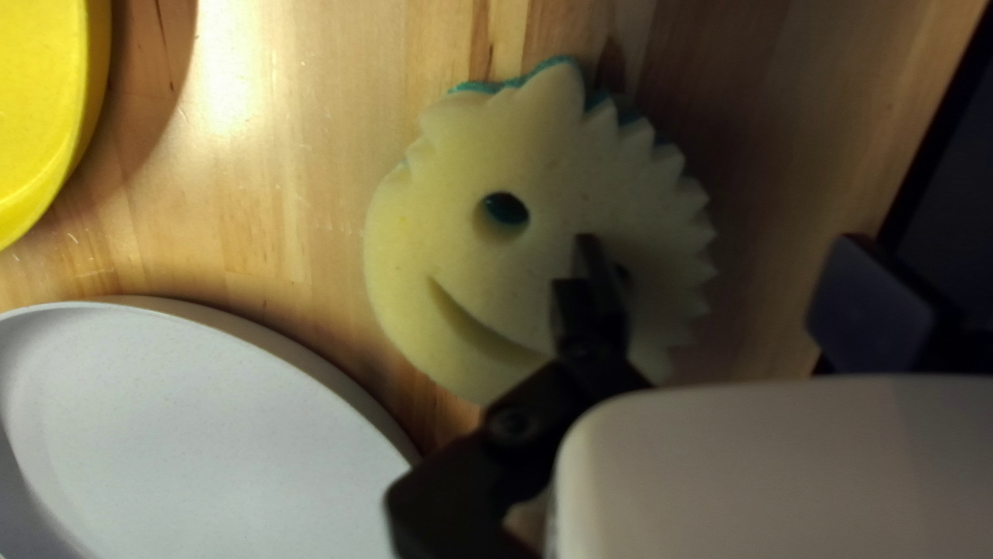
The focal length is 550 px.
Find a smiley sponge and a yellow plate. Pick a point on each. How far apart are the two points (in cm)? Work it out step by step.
Smiley sponge: pixel (529, 171), depth: about 13.9 cm
Yellow plate: pixel (53, 30), depth: about 17.3 cm
Difference across the image: about 15.7 cm
Depth difference = 17.3 - 13.9 = 3.4 cm
Straight-line distance = sqrt(difference across the image^2 + depth difference^2) = sqrt(15.7^2 + 3.4^2) = 16.1 cm
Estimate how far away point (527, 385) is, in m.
0.108
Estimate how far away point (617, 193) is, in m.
0.139
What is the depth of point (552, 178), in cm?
13.9
